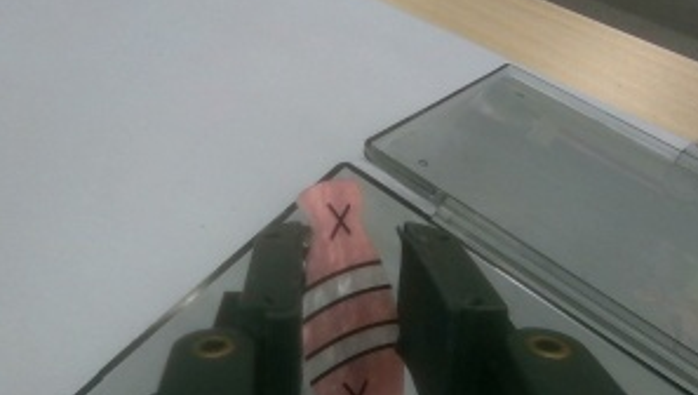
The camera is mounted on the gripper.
Input: Tell me the distance from the viewpoint to point (337, 389). Answer in a sentence.
Output: As far as I can tell, point (337, 389) is 9.3 centimeters from the camera.
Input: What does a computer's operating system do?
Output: It manages the computer's hardware and lets other programs run on it.
Input: Which of the spot at (339, 325) and point (128, 288) is at the greater distance from the camera? Answer in a sentence.
Output: Given the spot at (339, 325) and point (128, 288), the farther one from the lens is point (128, 288).
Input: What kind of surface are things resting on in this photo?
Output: A plain, pale tabletop
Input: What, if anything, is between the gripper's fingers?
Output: A pink item with dark stripes and X marks
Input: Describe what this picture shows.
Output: Dark gripper fingers are on either side of a pink, striped item marked with Xs, above a clear plastic case lying open on a pale surface.
